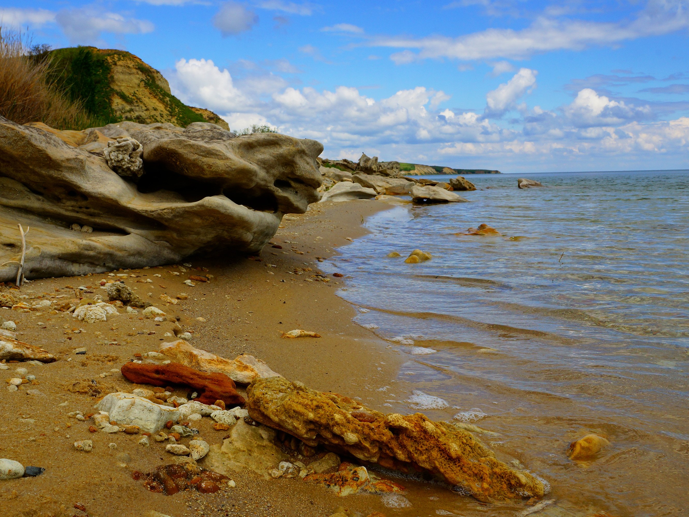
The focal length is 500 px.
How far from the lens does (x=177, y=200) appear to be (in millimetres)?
7159

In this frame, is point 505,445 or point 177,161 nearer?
point 505,445

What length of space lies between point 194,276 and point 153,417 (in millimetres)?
4293

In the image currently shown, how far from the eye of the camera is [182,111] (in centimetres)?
2416

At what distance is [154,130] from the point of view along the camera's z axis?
27.6ft

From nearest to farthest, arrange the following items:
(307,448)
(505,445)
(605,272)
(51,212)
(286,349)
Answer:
1. (307,448)
2. (505,445)
3. (286,349)
4. (51,212)
5. (605,272)

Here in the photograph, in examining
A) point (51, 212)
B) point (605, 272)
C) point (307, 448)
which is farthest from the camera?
point (605, 272)

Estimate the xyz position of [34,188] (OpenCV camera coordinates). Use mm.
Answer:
(-3763, -848, 6037)

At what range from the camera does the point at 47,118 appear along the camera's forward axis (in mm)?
9836

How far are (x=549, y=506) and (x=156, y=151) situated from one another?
240 inches

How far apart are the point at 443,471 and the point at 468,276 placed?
21.8ft

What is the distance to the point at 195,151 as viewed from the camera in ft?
21.6

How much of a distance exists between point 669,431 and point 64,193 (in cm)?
669

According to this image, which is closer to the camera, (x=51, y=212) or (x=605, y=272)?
(x=51, y=212)

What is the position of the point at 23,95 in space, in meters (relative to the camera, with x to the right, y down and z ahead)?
(-5.69, -2.87, 8.78)

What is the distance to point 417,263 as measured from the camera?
1060 centimetres

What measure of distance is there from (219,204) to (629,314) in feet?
17.9

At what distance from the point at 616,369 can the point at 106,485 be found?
439cm

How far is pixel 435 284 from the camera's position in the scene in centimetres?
861

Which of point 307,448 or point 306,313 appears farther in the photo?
point 306,313

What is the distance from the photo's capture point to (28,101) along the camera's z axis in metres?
9.04

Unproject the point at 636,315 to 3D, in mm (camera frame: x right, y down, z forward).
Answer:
(3674, 718, 6337)

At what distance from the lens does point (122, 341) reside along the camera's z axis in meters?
3.97
